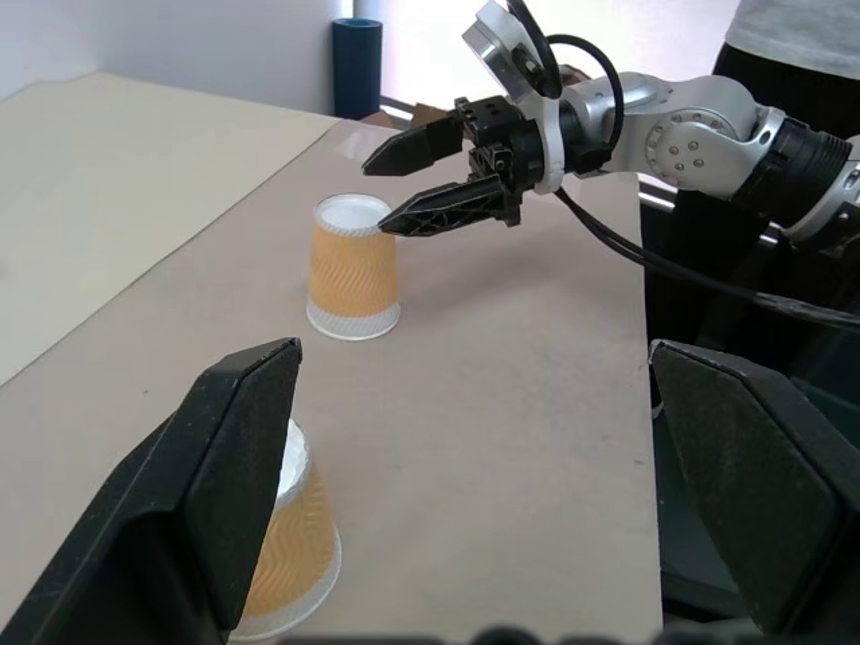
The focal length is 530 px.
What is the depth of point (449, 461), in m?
0.301
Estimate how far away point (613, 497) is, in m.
0.291
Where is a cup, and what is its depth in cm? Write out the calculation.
Pixel: (354, 305)
Edges: (353, 194), (353, 340)
Apparent size = 340 - 194 = 146 px
Physical size: about 10.0 cm
Depth = focal length * physical size / apparent size = 530 * 10.0 / 146 = 36.3 cm
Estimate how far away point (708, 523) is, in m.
0.082
